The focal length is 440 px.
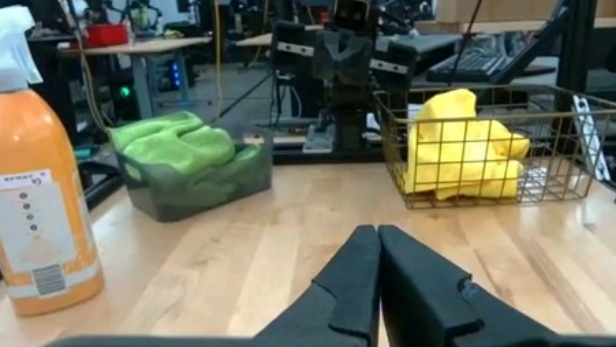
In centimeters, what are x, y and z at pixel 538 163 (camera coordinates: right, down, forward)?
(37.7, -1.7, 69.7)

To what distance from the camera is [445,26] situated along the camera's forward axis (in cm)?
235.3

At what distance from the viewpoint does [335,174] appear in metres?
0.71

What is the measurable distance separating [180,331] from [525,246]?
0.35 meters

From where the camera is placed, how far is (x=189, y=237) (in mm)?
540

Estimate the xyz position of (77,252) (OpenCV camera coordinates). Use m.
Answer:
(-0.208, 0.071, 0.413)

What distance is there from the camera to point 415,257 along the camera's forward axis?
0.278ft

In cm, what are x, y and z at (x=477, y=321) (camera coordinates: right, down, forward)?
(2.4, 2.1, 6.0)

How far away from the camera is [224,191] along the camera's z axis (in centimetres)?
62.3

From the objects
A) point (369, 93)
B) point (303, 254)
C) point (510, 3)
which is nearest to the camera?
point (303, 254)

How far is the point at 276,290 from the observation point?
423mm

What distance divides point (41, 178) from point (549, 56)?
713mm

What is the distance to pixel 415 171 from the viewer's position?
1.845ft

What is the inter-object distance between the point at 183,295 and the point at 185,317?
0.115 ft

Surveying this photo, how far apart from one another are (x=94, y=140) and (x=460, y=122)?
464.0 centimetres

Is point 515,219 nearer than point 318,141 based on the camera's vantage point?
Yes

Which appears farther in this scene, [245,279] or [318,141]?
[318,141]

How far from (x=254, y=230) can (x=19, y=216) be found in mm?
243

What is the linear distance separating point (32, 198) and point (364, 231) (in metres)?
0.37

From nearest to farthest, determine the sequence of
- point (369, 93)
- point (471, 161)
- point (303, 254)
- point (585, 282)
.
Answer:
point (585, 282)
point (303, 254)
point (471, 161)
point (369, 93)

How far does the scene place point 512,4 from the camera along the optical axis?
222.9 cm

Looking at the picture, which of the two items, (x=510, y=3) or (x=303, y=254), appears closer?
(x=303, y=254)

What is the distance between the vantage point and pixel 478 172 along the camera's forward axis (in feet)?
1.84
